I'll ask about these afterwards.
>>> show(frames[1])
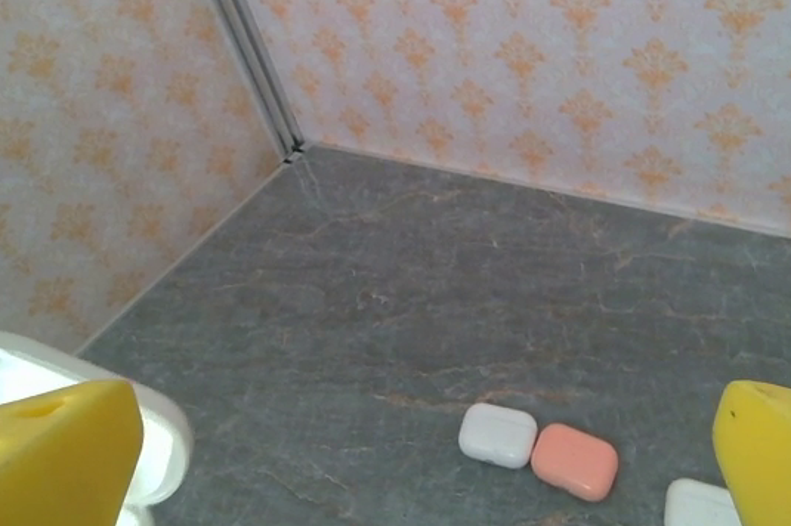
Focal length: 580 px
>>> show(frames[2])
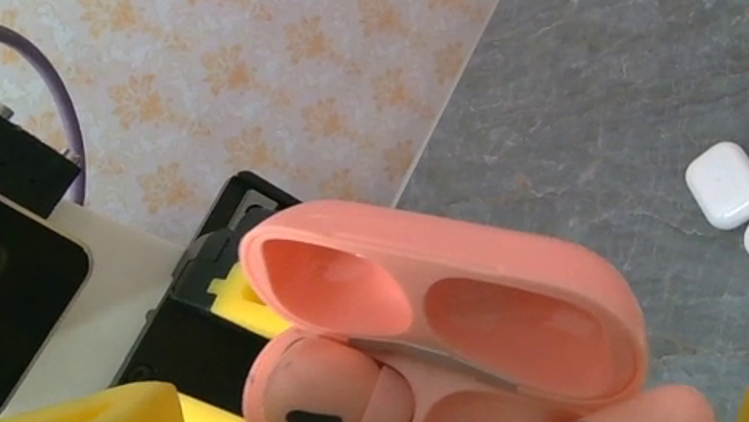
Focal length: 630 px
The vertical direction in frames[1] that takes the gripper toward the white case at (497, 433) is down.
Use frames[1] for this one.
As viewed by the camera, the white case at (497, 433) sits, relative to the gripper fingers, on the right.
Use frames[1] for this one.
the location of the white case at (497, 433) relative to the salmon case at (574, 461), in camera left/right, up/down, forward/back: 53 mm left, 8 mm up and 31 mm forward
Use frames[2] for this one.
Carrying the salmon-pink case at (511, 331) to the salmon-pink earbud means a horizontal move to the left in the frame.
